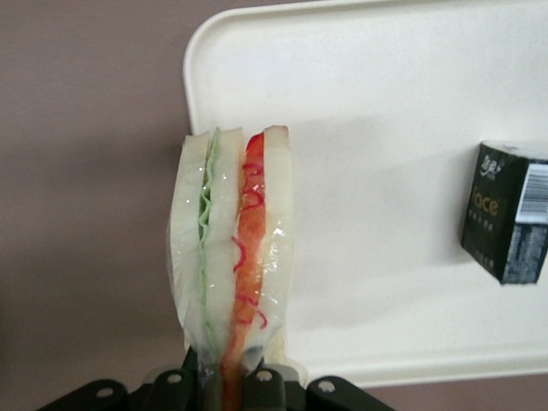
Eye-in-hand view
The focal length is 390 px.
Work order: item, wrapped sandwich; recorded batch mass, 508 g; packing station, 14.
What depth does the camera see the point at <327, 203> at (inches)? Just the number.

10.5

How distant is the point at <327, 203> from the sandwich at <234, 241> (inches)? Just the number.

5.7

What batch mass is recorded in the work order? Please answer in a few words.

508 g

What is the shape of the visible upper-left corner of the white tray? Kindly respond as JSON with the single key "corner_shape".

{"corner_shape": "rounded"}

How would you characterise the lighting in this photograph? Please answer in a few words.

Soft and rather dim

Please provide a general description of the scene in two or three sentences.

A sandwich in clear wrapping, with green and red-orange fillings, is positioned at the black gripper at the bottom of the view. Behind it, a white tray lies on a brownish surface. A small dark package with a barcode is visible at the right edge.

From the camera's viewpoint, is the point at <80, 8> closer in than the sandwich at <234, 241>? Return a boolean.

False

